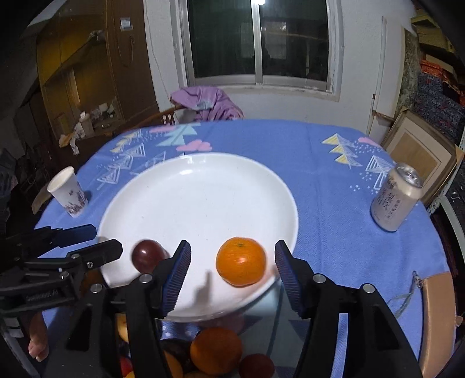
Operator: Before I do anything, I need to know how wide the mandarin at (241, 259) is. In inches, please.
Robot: 1.7
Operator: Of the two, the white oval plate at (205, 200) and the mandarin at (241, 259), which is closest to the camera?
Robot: mandarin
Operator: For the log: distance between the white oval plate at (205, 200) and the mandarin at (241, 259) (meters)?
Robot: 0.134
